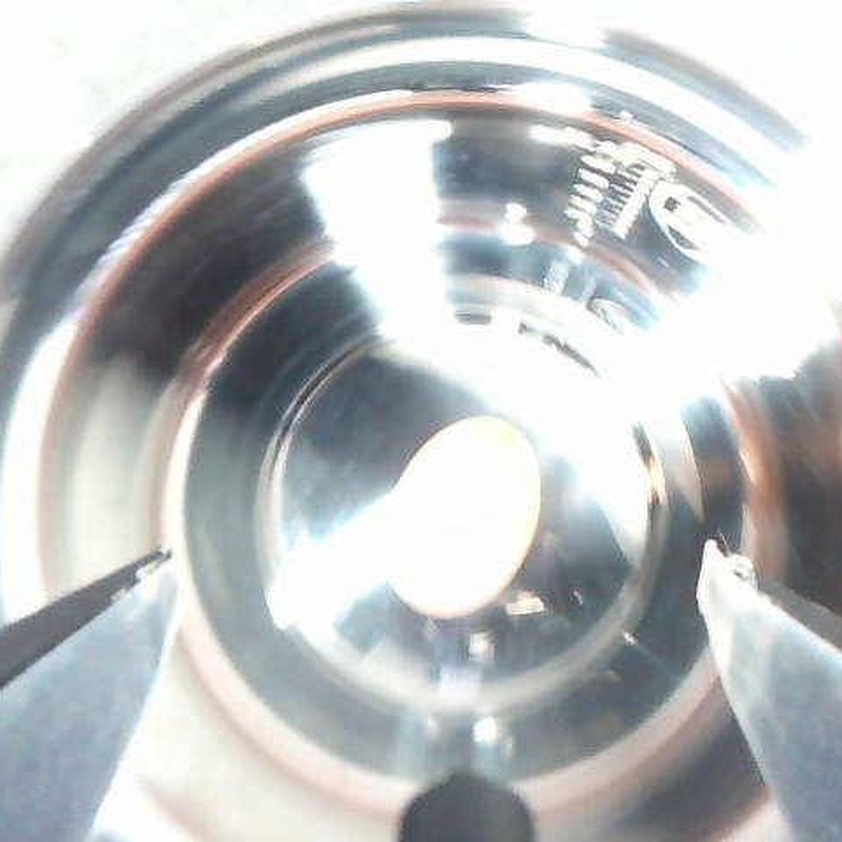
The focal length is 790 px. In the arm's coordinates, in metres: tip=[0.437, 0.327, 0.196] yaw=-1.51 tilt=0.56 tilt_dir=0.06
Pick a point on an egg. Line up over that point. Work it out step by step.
Egg: pixel (469, 514)
Spot straight below the gripper: (452, 571)
Gap right in the image ≈ 0.006 m
Gap up in the image ≈ 0.020 m
Image right, in the arm's axes = (cos(yaw), sin(yaw)) = (cos(-1.51), sin(-1.51)) = (0.061, -0.998)
Image up, in the arm's axes = (-sin(yaw), cos(yaw)) = (0.998, 0.061)
Move = gap right * image right + gap up * image up = 0.006 * (0.061, -0.998) + 0.020 * (0.998, 0.061) = (0.020, -0.005) m
Goal = tip + move = (0.437, 0.327) + (0.020, -0.005) = (0.457, 0.322) m
Distance to move = sqrt(0.020^2 + (-0.005)^2) = 0.021 m
Lined up already (within 0.02 m)? 0.021 >= 0.02, so no
